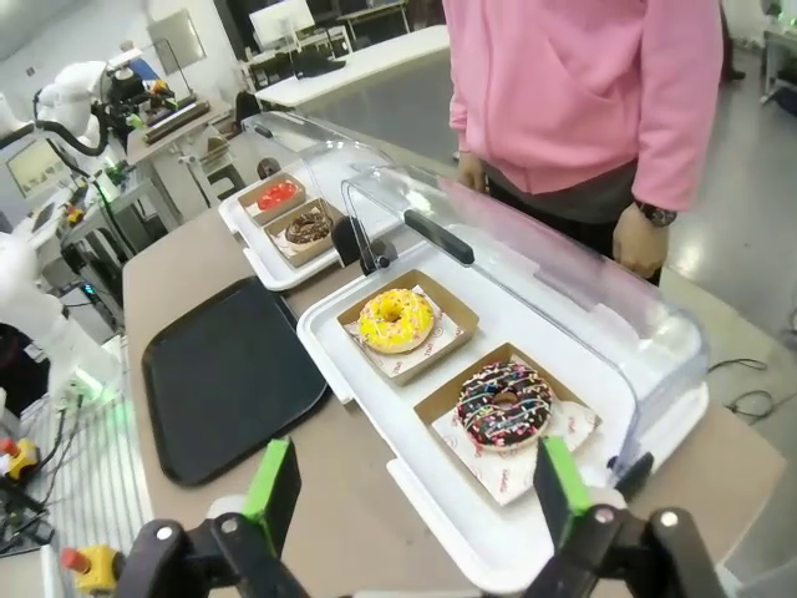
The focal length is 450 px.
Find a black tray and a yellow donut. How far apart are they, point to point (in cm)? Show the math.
Black tray: pixel (231, 376), depth ≈ 60.4 cm
Yellow donut: pixel (396, 320), depth ≈ 57.0 cm
Offset in the image plane ≈ 25.0 cm
Depth offset = 60.4 - 57.0 = 3.4 cm
Total distance = √(offset in the image plane² + depth offset²) = √(25.0² + 3.4²) = 25.2 cm
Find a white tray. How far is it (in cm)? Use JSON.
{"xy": [499, 545], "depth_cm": 35.2}
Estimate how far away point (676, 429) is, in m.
0.360
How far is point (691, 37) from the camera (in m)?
0.360
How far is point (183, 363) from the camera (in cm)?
65.6
